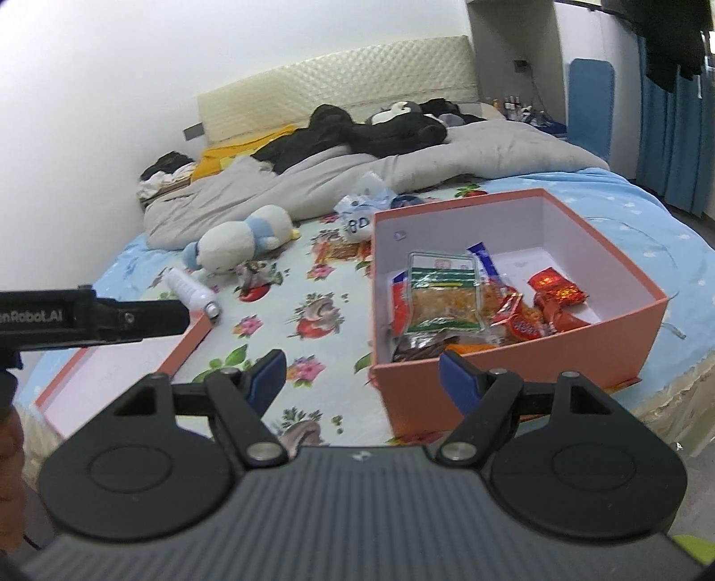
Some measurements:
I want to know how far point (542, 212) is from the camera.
Around 52.1cm.
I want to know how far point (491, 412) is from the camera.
Around 7.0cm.
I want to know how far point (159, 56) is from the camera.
Around 163.4cm.
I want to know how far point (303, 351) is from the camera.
Around 47.1cm.
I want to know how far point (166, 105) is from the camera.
Around 185.4cm.
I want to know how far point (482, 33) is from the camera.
Around 162.4cm.
